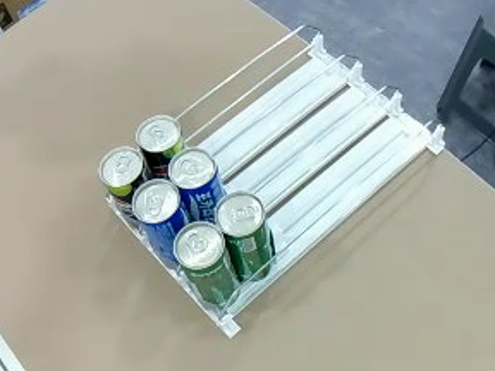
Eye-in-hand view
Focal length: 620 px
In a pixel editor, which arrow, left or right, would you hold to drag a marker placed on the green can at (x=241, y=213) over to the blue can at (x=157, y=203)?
left

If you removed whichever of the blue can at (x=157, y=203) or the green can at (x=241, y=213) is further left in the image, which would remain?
the green can

